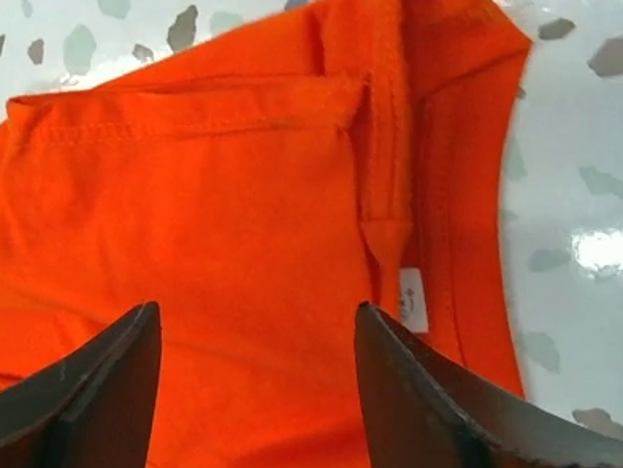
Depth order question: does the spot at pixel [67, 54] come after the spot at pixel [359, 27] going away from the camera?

Yes.

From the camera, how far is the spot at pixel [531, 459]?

Approx. 5.8 cm.

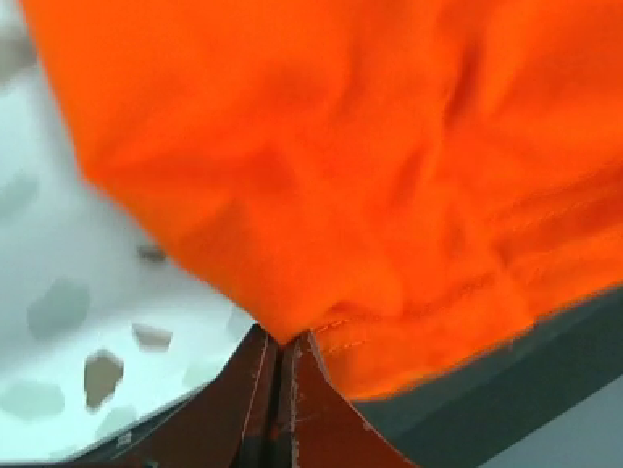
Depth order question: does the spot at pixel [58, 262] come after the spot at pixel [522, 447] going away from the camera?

No.

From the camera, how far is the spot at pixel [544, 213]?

Approx. 18.5 cm.

